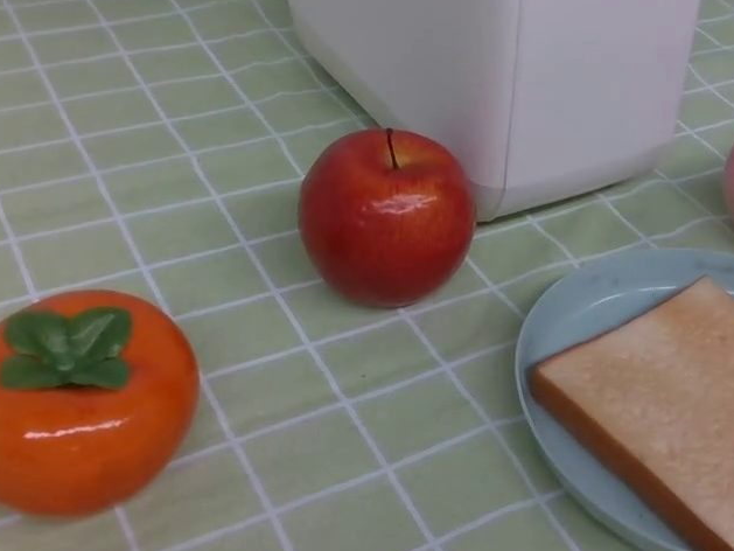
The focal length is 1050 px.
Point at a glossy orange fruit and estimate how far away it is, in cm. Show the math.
Pixel: (71, 399)
Edges: (25, 309), (120, 501)
Size in pixels = √((120 - 25)² + (501 - 309)²) = 214 px
Actual size ≈ 7.6 cm
Depth = focal length · actual size / size in pixels = 1050 · 7.6 / 214 = 37.3 cm
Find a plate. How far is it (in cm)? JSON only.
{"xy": [626, 283], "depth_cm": 51.0}
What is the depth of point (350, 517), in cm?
39.4
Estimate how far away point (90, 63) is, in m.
0.625
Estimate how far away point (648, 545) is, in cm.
38.8
